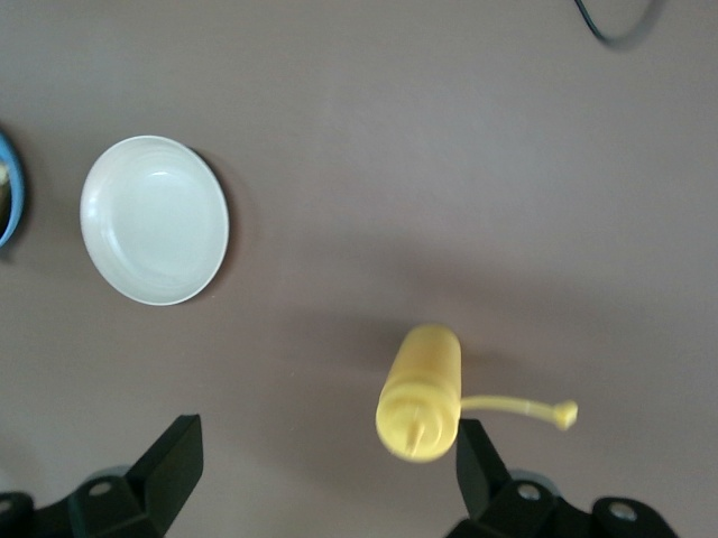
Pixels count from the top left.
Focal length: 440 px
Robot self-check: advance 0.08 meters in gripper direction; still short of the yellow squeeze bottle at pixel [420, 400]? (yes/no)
Yes.

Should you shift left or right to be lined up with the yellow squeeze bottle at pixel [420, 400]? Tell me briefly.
The yellow squeeze bottle at pixel [420, 400]? right.

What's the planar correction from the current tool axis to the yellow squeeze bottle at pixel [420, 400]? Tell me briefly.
Move 0.055 meters to the right and 0.053 meters down.

